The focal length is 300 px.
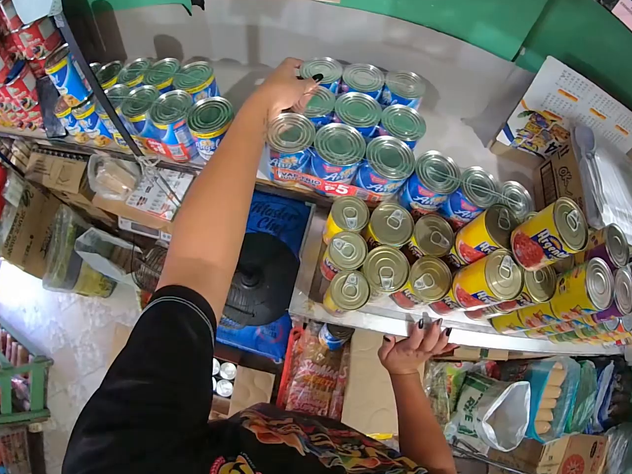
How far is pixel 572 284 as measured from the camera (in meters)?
0.285

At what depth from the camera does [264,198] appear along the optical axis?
118.4 centimetres

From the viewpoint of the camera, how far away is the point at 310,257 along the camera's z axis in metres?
0.493

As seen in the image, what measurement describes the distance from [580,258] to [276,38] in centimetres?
68.0

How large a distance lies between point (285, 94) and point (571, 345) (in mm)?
730

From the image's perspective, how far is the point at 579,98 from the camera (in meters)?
0.346

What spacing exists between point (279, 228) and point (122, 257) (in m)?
0.901

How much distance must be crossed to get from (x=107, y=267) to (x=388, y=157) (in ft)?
4.085

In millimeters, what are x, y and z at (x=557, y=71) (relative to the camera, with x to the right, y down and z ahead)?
(400, -278, 327)

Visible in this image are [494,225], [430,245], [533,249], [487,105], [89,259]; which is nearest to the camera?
[533,249]

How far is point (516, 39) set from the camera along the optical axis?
1.117ft

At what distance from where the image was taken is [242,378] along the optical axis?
44.51 inches

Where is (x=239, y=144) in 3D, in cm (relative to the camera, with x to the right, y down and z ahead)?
(-9.1, -10.8, 33.7)

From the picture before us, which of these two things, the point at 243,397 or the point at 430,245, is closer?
the point at 430,245

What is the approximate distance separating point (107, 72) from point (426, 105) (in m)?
0.683

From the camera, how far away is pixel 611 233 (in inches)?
11.34

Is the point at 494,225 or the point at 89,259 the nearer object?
the point at 494,225

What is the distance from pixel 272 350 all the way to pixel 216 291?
2.918 ft

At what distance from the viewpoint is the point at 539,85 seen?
0.370 meters

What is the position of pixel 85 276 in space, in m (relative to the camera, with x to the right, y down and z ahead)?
(-1.105, 0.189, 1.126)

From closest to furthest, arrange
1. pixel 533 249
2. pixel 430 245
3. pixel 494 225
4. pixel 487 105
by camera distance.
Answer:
pixel 533 249, pixel 494 225, pixel 430 245, pixel 487 105

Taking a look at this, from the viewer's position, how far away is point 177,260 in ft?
0.926

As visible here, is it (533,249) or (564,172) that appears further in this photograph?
(564,172)
